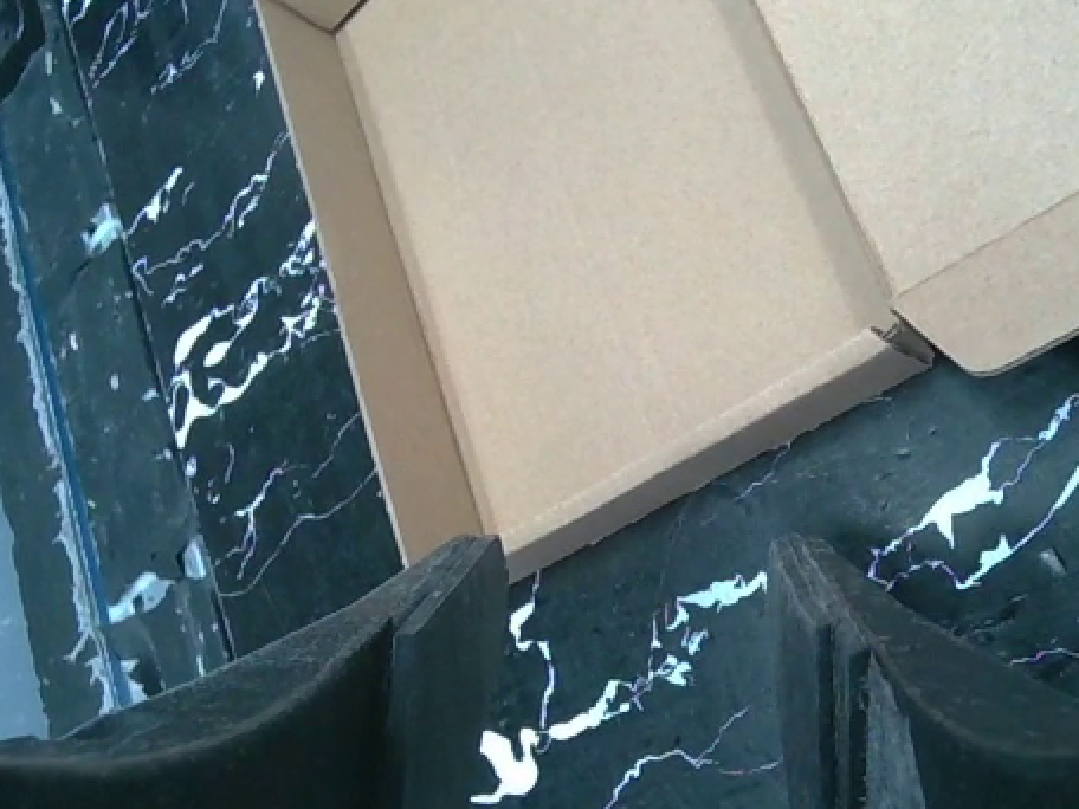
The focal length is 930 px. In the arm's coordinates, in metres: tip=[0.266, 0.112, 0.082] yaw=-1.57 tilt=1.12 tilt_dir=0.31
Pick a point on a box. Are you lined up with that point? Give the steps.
Box: pixel (668, 152)
Where the gripper would land, going straight down: (800, 564)
Gap right in the picture ≈ -0.031 m
Gap up in the picture ≈ 0.103 m
Picture right, in the arm's axes = (cos(yaw), sin(yaw)) = (cos(-1.57), sin(-1.57)) = (0.001, -1.000)
Picture up, in the arm's axes = (-sin(yaw), cos(yaw)) = (1.000, 0.001)
Move = gap right × picture right + gap up × picture up = -0.031 × (0.001, -1.000) + 0.103 × (1.000, 0.001) = (0.103, 0.031) m
Goal = tip + move = (0.266, 0.112) + (0.103, 0.031) = (0.369, 0.143) m
Length of the move = √(0.103² + 0.031²) = 0.108 m
Lined up (within 0.02 m)? 0.108 ≥ 0.02, so no
